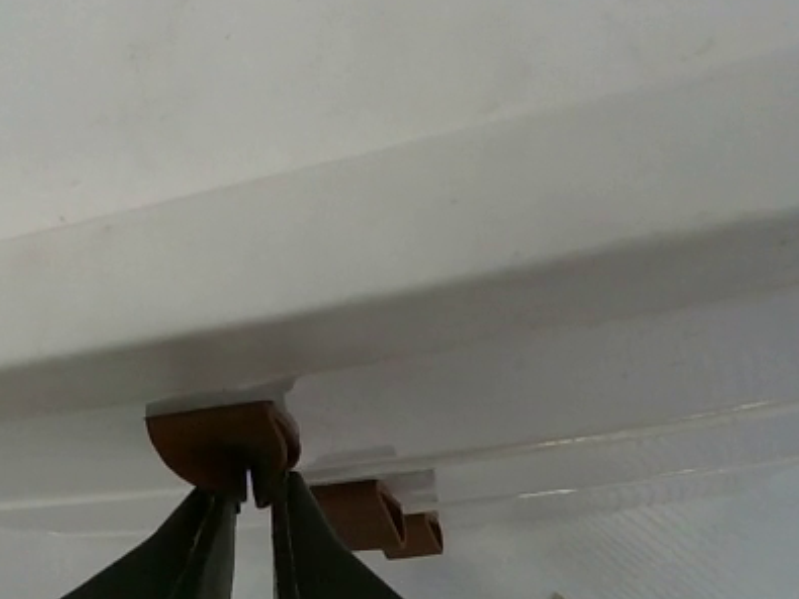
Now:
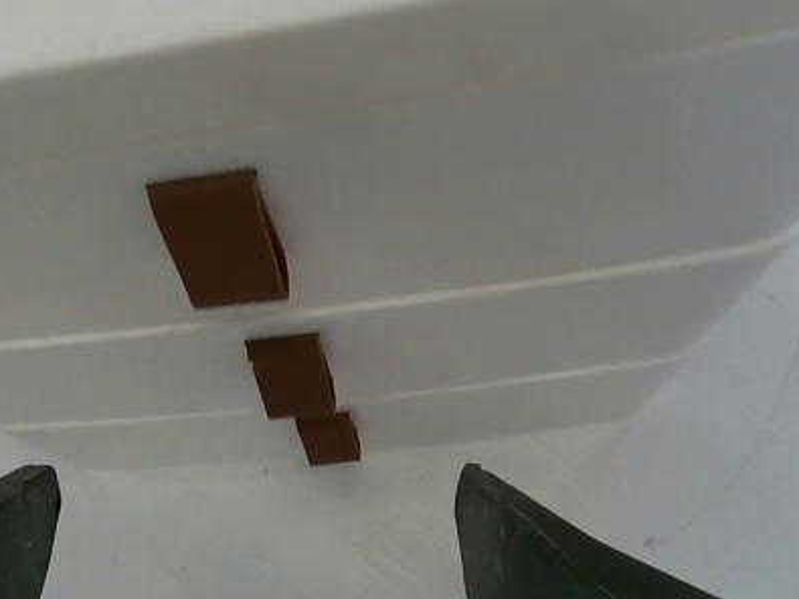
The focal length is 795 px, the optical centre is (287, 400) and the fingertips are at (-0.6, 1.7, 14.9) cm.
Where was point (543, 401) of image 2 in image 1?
[648, 490]
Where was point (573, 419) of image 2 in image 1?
[685, 495]
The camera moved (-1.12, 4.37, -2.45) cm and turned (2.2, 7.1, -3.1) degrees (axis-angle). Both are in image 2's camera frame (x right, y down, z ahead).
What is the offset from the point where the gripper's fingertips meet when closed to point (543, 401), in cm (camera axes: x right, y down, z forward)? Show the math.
Same point in image 1: (648, 490)
Lens distortion: small
Without the rotation = (648, 490) rotated by (-2.2, -7.1, 3.1) degrees = (531, 532)
Disparity in y = 532 - 401 = 131 px
Pixels from centre = 532 - 400 = 132 px
Depth = (focal length * move down - pixels from centre * move ahead) / disparity = (795 * 4.37 - 132 * (-2.45)) / 131 = (3474.15 - (-323.4)) / 131 = 3797.55 / 131 = 29.0 cm
Right of the camera = (x - centre x) * depth / focal length = (543 - 287) * 29.0 / 795 = 9.3 cm
Down from the camera = (y - centre y) * depth / focal length = (401 - 400) * 29.0 / 795 = 0.0 cm
Offset = (right, down, depth) - fingertips = (9.3, 0.0, 29.0) - (-0.6, 1.7, 14.9) = (9.9, -1.7, 14.1) cm
Would the fingertips close on that exact spot? no
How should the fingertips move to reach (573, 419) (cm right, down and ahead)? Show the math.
Same point in image 1: (685, 495)
Lens distortion: small
Without the rotation = (685, 495) rotated by (-2.2, -7.1, 3.1) degrees = (564, 538)
Disparity in y = 538 - 419 = 119 px
Pixels from centre = 538 - 400 = 138 px
Depth = (focal length * move down - pixels from centre * move ahead) / disparity = (795 * 4.37 - 138 * (-2.45)) / 119 = (3474.15 - (-338.1)) / 119 = 3812.25 / 119 = 32.0 cm
Right of the camera = (x - centre x) * depth / focal length = (573 - 287) * 32.0 / 795 = 11.5 cm
Down from the camera = (y - centre y) * depth / focal length = (419 - 400) * 32.0 / 795 = 0.8 cm
Offset = (right, down, depth) - fingertips = (11.5, 0.8, 32.0) - (-0.6, 1.7, 14.9) = (12.1, -0.9, 17.1) cm
Would the fingertips close on that exact spot? no
